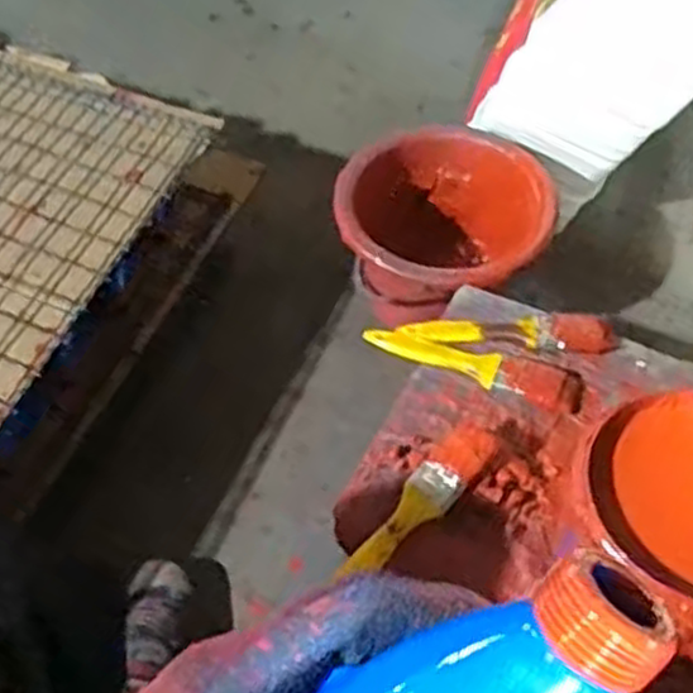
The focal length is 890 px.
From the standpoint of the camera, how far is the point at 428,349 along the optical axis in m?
0.750

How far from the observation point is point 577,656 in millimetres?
168

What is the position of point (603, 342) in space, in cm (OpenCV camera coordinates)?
(21.4, -0.4, 74.8)

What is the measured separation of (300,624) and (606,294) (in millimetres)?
943

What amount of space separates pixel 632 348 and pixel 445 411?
0.173 meters

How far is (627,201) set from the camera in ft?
3.600

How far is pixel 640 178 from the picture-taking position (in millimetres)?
1104

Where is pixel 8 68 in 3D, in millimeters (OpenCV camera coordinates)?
(-359, -295, 937)

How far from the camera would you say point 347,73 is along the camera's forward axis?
1225 millimetres

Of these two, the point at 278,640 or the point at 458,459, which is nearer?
the point at 278,640

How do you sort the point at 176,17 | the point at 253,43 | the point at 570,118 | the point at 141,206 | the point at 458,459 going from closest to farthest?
the point at 458,459 < the point at 141,206 < the point at 570,118 < the point at 253,43 < the point at 176,17

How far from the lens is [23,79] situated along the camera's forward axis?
92.3 centimetres

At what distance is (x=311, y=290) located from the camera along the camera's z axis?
110.8 cm

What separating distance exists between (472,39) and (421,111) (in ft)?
0.471

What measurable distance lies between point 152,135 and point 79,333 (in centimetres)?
22.6

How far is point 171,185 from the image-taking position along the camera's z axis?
0.840 meters

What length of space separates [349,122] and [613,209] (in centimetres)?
36.3

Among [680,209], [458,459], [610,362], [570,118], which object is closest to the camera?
[458,459]

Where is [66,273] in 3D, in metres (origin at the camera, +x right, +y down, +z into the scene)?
(-0.245, -0.064, 0.777)

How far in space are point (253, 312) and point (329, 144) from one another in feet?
0.880

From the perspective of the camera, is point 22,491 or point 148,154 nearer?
point 22,491

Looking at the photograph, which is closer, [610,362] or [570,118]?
[610,362]

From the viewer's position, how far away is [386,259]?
2.784 feet
